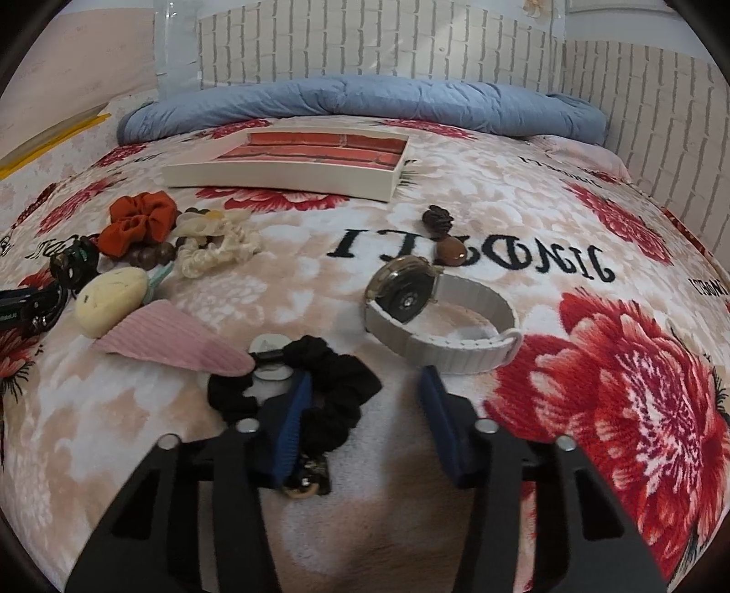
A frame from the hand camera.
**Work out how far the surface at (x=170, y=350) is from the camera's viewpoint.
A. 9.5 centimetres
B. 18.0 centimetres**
A

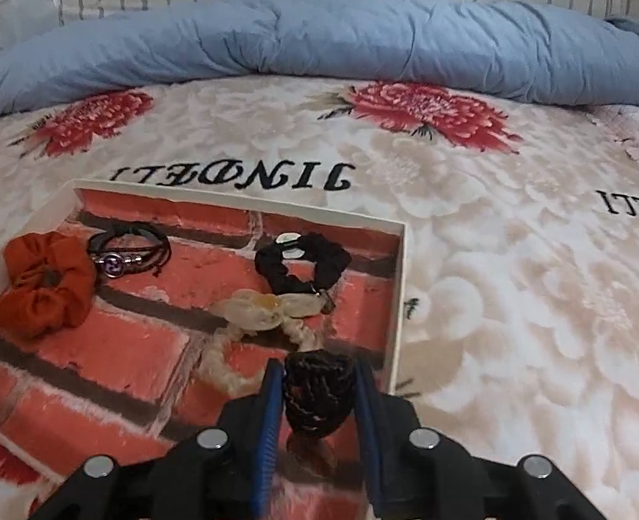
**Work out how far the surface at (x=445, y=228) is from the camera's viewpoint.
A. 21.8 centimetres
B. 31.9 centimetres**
B

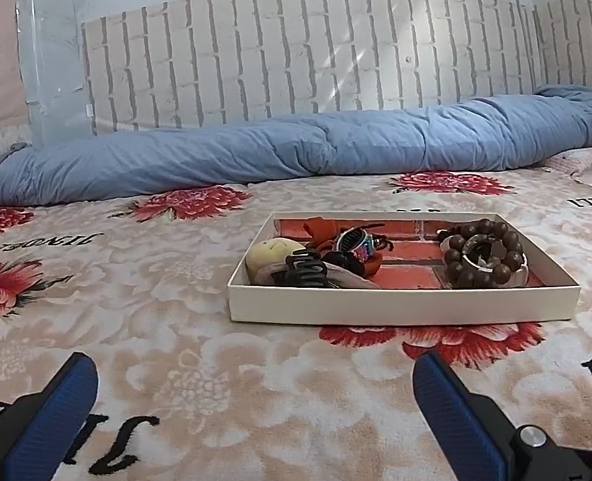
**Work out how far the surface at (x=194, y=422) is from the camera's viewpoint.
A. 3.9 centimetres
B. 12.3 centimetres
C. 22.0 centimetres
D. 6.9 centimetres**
C

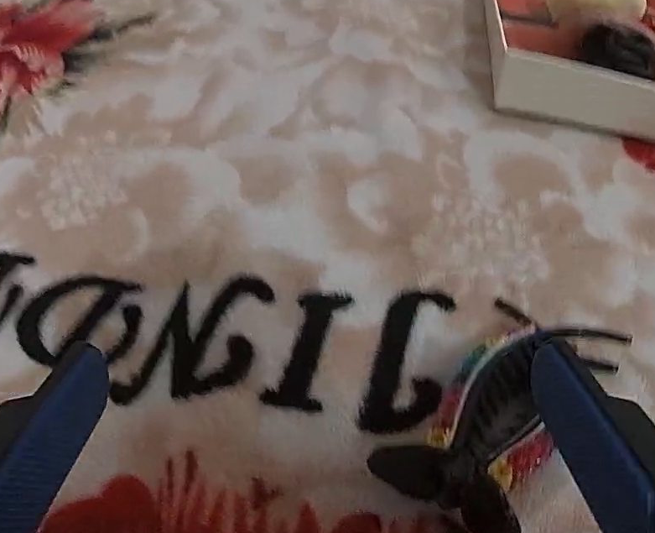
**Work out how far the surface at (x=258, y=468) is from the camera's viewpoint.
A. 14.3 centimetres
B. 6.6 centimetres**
A

